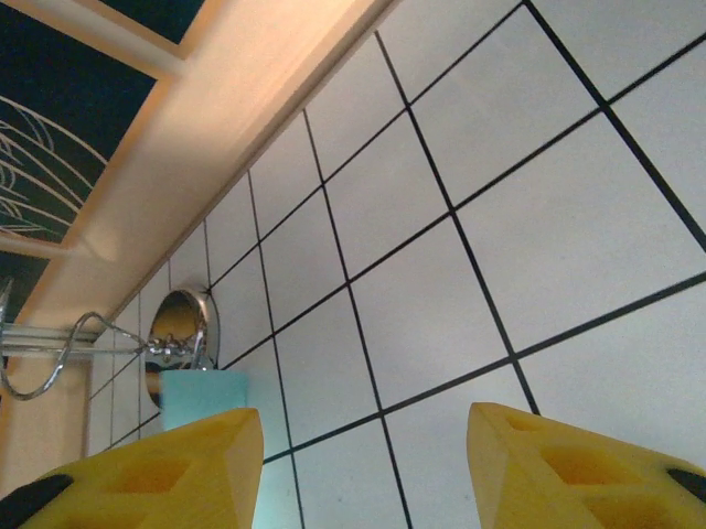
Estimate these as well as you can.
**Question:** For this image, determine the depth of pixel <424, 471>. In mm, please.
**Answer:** The depth is 258 mm.

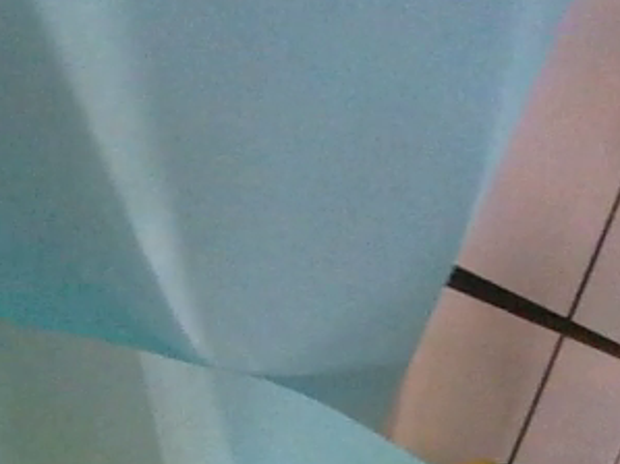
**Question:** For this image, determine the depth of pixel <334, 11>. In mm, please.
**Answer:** The depth is 100 mm.

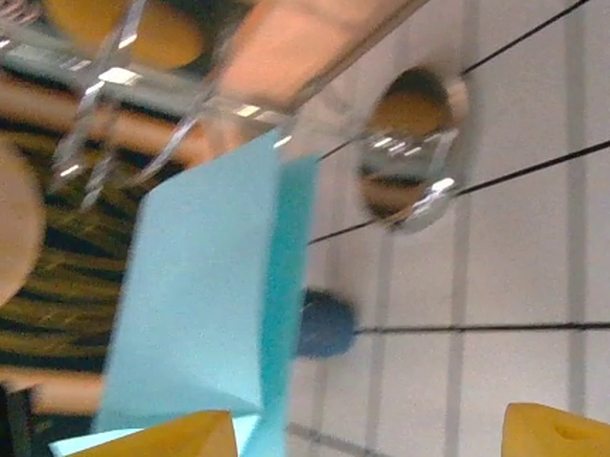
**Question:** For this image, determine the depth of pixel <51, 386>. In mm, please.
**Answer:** The depth is 703 mm.

